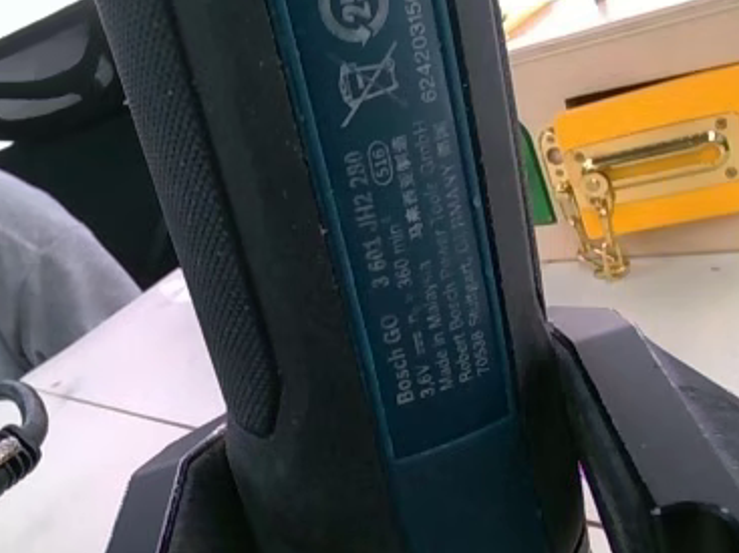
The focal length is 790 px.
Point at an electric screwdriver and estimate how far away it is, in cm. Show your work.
Position in the image: (361, 280)
Edge pixels: (196, 306), (531, 226)
Apparent size = √((531 - 196)² + (306 - 226)²) = 344 px
Real size ≈ 3.0 cm
Depth = focal length × real size / apparent size = 790 × 3.0 / 344 = 6.9 cm
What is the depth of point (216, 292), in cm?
6.6
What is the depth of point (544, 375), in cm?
7.5
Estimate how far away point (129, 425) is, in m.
0.458
